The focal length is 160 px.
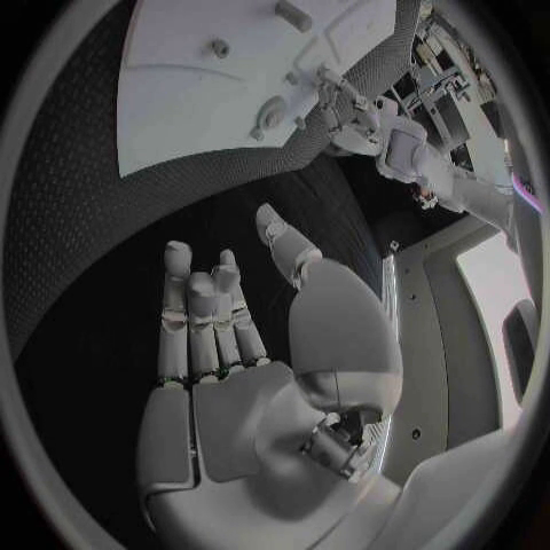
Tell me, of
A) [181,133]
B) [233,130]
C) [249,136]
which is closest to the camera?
[181,133]

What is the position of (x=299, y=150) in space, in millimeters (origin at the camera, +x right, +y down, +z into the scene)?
(107, -374, 503)

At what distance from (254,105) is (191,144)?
0.111 meters

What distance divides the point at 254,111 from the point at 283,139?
0.574 feet

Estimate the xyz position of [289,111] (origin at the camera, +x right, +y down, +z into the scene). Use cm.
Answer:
(3.8, -27.4, 25.3)

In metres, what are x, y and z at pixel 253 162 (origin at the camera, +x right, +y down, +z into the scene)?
(-0.045, -0.234, 0.359)

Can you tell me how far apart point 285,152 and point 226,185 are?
229 mm

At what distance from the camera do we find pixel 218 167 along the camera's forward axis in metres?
0.273

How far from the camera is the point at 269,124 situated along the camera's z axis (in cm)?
22.3

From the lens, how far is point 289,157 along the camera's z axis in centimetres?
49.6

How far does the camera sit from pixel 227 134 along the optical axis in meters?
0.207

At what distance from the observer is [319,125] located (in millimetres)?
403

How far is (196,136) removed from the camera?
16.7 cm

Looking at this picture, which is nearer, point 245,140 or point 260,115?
point 260,115

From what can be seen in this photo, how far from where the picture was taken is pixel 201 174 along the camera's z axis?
24.9cm

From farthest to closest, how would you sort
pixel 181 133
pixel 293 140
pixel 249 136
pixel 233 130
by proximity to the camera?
1. pixel 293 140
2. pixel 249 136
3. pixel 233 130
4. pixel 181 133

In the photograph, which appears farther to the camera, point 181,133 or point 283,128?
point 283,128

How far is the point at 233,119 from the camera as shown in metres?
0.186

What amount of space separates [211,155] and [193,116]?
95 mm

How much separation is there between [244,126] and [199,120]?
0.095 m

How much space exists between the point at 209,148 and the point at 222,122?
0.044 meters

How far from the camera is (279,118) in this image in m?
0.224
